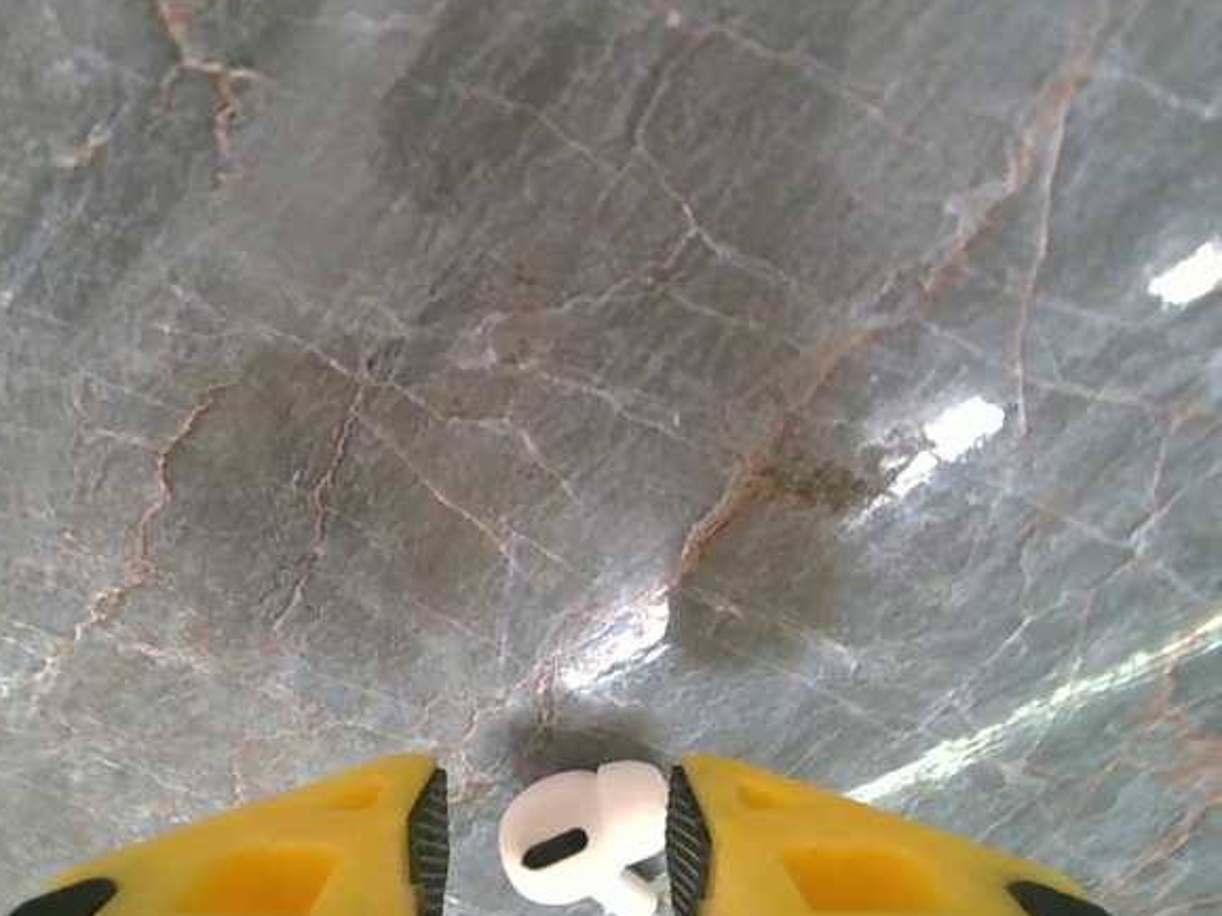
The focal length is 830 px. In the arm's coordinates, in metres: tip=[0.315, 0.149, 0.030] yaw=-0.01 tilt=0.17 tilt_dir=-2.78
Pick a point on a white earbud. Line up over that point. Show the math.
White earbud: at (573, 834)
Where the gripper would land: (576, 694)
Offset right in the image: about 0.001 m
Offset up in the image: about -0.016 m
Image right, in the arm's axes = (cos(yaw), sin(yaw)) = (cos(-0.01), sin(-0.01)) = (1.000, -0.010)
Image up, in the arm's axes = (-sin(yaw), cos(yaw)) = (0.010, 1.000)
Move = offset right * image right + offset up * image up = 0.001 * (1.000, -0.010) + (-0.016) * (0.010, 1.000) = (0.001, -0.016) m
New position = tip + move = (0.315, 0.149) + (0.001, -0.016) = (0.316, 0.133) m
Distance to move = sqrt(0.001^2 + (-0.016)^2) = 0.016 m
Lined up already (within 0.02 m)? 0.016 < 0.02, so yes
